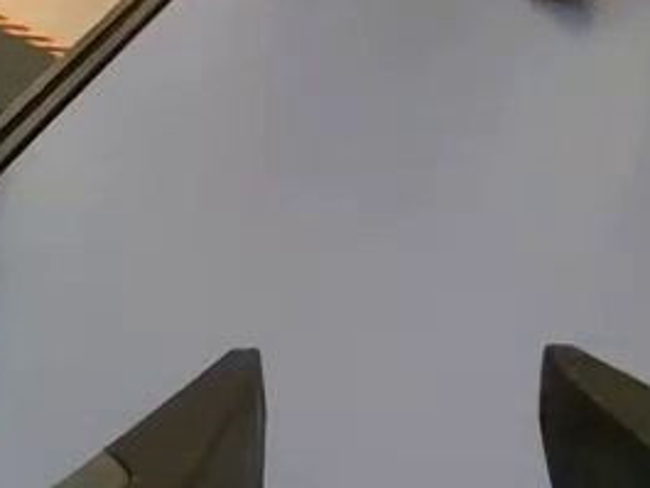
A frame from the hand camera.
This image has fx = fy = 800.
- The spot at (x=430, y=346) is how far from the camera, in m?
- It's roughly 0.327 m from the lens.
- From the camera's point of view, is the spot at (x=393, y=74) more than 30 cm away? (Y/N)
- Y
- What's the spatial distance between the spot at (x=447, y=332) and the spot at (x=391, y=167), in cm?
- Best guess: 9.5 cm.
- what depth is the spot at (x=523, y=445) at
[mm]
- Approximately 303 mm.
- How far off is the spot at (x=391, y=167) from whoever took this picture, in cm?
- The spot at (x=391, y=167) sits about 39.1 cm away.
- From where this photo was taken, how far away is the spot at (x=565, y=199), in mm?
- Somewhere near 388 mm.
